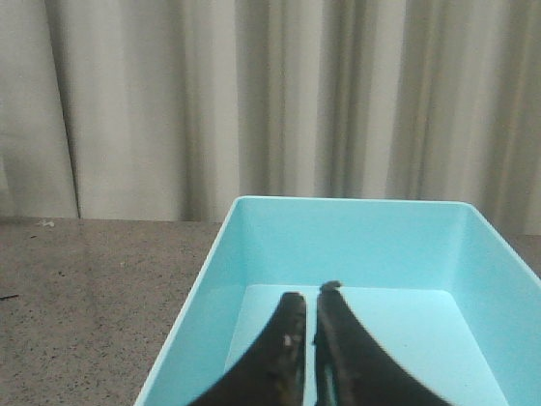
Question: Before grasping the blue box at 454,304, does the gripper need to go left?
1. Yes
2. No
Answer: 2.

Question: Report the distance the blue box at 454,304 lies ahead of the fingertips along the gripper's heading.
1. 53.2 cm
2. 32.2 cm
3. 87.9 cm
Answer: 2.

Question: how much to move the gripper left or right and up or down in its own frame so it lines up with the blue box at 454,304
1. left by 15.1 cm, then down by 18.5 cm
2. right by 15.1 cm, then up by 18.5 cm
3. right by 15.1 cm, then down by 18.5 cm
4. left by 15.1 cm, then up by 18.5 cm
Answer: 3.

